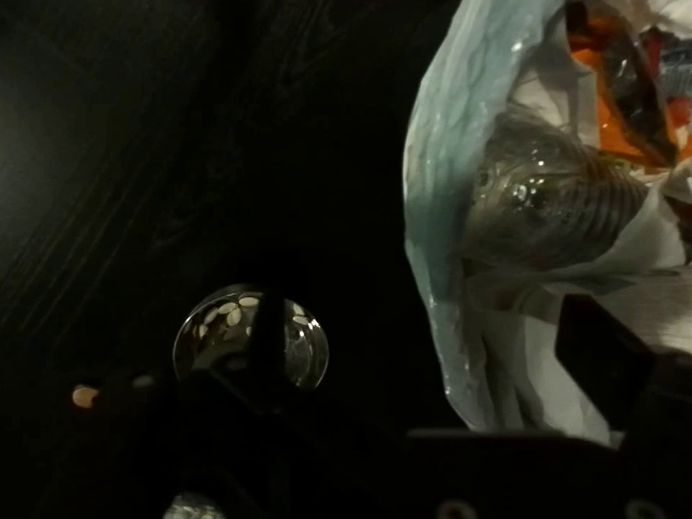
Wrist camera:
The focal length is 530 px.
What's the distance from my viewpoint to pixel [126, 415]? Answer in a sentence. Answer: From the lens, pixel [126, 415] is about 9.6 centimeters away.
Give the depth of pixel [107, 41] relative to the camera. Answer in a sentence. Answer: In this image, the depth of pixel [107, 41] is roughly 37.6 centimeters.
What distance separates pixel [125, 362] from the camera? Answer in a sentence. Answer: From the viewpoint of this photo, pixel [125, 362] is 47.9 centimeters away.
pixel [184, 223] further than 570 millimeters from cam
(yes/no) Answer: No
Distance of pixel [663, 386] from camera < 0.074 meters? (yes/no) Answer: No
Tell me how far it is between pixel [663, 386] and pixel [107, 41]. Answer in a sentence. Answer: A string stretched from pixel [663, 386] to pixel [107, 41] would measure 40.2 centimeters.
